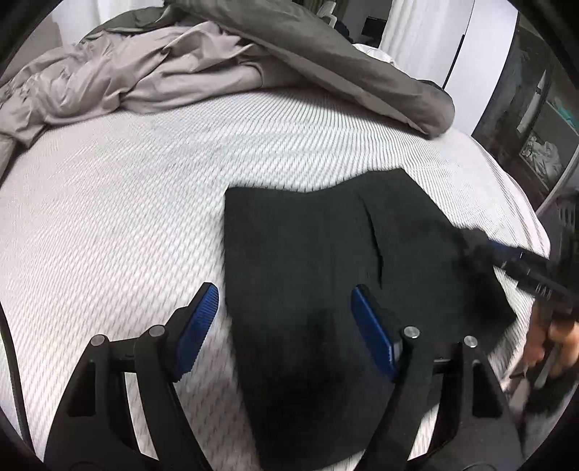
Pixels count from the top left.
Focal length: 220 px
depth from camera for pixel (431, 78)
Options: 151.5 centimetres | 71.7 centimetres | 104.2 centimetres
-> 151.5 centimetres
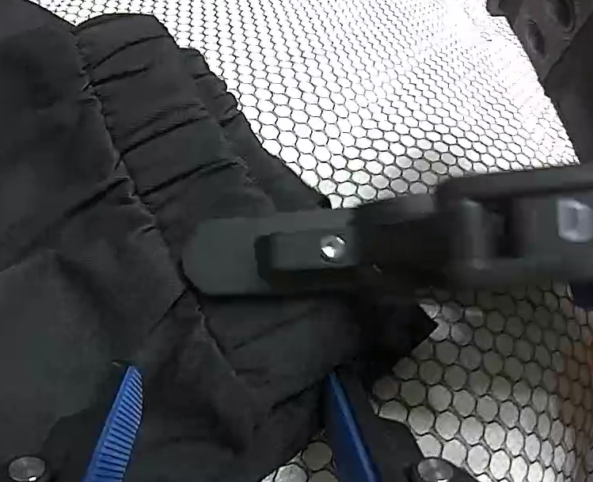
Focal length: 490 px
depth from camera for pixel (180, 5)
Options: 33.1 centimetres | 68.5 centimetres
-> 33.1 centimetres
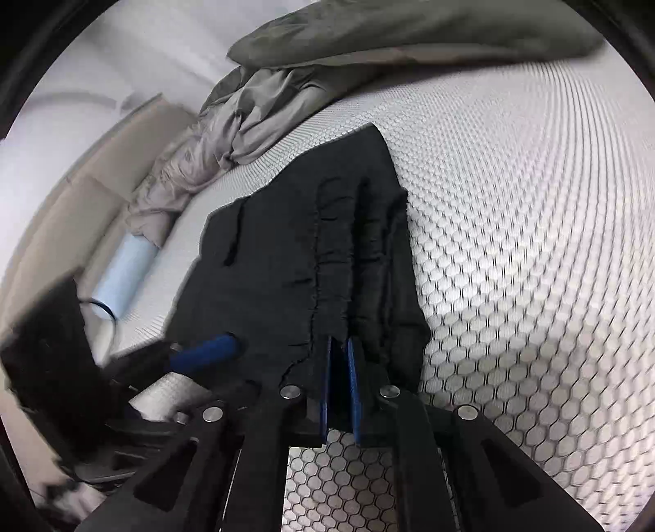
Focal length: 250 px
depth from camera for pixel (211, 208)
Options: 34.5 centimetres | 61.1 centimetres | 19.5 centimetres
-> 61.1 centimetres
